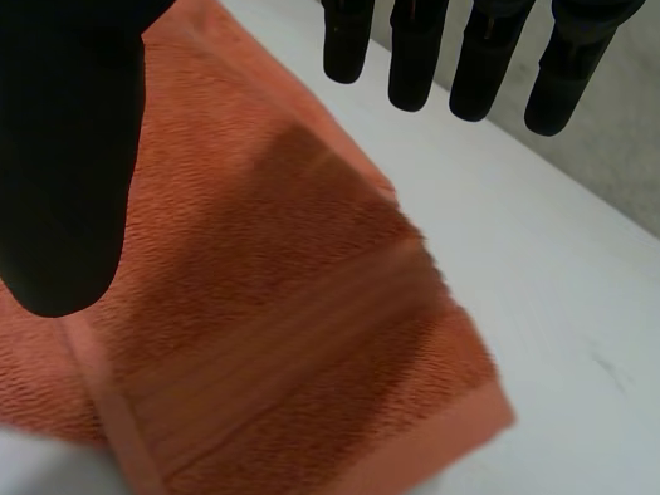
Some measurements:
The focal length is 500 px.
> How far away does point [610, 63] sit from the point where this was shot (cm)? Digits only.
60.4
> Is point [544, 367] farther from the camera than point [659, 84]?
no
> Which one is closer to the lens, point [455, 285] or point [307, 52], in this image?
point [455, 285]
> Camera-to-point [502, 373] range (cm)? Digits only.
28.9
